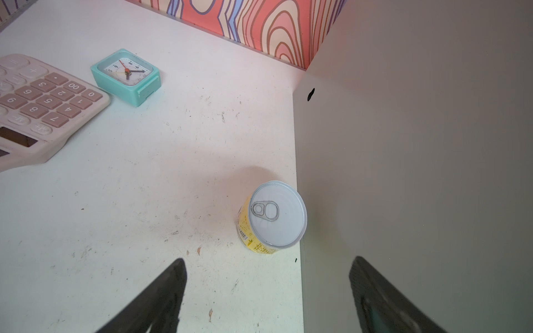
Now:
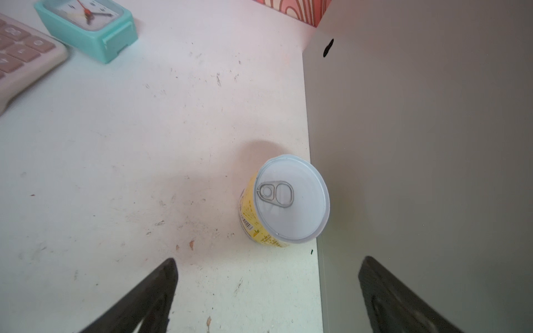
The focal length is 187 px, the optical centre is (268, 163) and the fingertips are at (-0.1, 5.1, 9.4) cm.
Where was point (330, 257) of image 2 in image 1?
[310, 263]
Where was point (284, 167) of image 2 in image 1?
[272, 190]
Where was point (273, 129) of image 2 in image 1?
[266, 157]
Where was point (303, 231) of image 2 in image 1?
[286, 239]
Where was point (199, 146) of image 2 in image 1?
[206, 172]
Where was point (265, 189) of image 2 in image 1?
[257, 207]
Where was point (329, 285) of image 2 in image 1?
[309, 287]
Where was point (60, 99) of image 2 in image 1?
[103, 135]
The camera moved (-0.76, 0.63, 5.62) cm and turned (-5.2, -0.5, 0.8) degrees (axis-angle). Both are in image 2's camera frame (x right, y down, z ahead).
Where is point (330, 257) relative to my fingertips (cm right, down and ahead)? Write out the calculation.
Match in image 1: (310, 263)
Lens distortion: small
With the camera's turn undone = (310, 263) rotated by (5.2, 0.5, -0.8) degrees = (311, 242)
Disparity in x = 311 - 330 = -19 px
Pixels from centre = 311 - 268 = 43 px
Depth = (focal length · move right - pixels from centre · move ahead) / disparity = (187 · (-0.76) - 43 · 5.62) / (-19) = (-142.12 - 241.66) / (-19) = -383.78 / (-19) = 20.2 cm
Right of the camera ≈ 6.8 cm
Down from the camera ≈ 9.5 cm
Offset = (right, down, depth) - fingertips = (6.8, 9.5, 20.2) - (-0.1, 5.1, 9.4) = (6.9, 4.4, 10.8) cm
Between the fingers? no
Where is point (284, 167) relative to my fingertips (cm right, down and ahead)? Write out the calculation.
Match in image 1: (272, 190)
Lens distortion: small
With the camera's turn undone = (272, 190) rotated by (5.2, 0.5, -0.8) degrees = (274, 173)
Disparity in x = 274 - 284 = -10 px
Pixels from centre = 274 - 268 = 6 px
Depth = (focal length · move right - pixels from centre · move ahead) / disparity = (187 · (-0.76) - 6 · 5.62) / (-10) = (-142.12 - 33.72) / (-10) = -175.84 / (-10) = 17.6 cm
Right of the camera = (x - centre x) · depth / focal length = (284 - 268) · 17.6 / 187 = 1.5 cm
Down from the camera = (y - centre y) · depth / focal length = (167 - 163) · 17.6 / 187 = 0.4 cm
Offset = (right, down, depth) - fingertips = (1.5, 0.4, 17.6) - (-0.1, 5.1, 9.4) = (1.6, -4.7, 8.2) cm
Between the fingers? no
